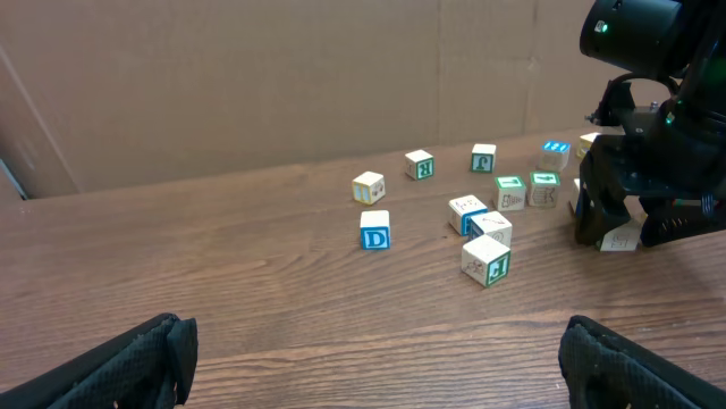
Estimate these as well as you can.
Which direction, right or left as seen by the camera, moves the animal-picture cube seen at (x=369, y=183) horizontally farther from the letter cube seen at (x=484, y=253)?
Answer: Left.
Measured horizontally, which is nearer the left border of the photo: the letter cube seen at (x=484, y=253) or the animal-picture cube seen at (x=369, y=183)?
Answer: The animal-picture cube.
